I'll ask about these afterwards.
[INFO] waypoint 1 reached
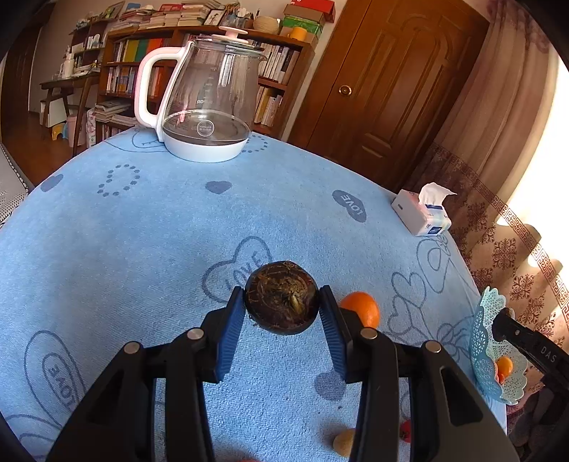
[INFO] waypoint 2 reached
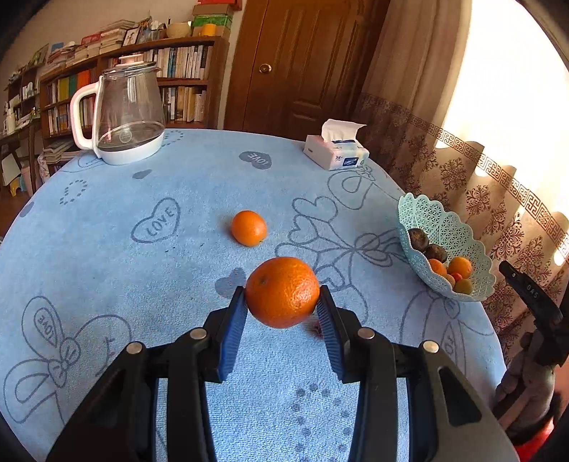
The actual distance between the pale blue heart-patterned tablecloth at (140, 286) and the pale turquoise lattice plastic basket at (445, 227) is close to forty-seven centimetres.
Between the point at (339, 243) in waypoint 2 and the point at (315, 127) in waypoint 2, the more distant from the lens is the point at (315, 127) in waypoint 2.
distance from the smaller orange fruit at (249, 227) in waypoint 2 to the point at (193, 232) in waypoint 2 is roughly seven centimetres
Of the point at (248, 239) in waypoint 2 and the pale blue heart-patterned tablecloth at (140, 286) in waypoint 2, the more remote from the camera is the point at (248, 239) in waypoint 2.
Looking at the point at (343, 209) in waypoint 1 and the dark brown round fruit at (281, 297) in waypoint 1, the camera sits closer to the dark brown round fruit at (281, 297) in waypoint 1.
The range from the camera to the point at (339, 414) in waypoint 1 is twelve centimetres.
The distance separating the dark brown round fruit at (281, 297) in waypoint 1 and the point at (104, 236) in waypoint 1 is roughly eighteen centimetres.
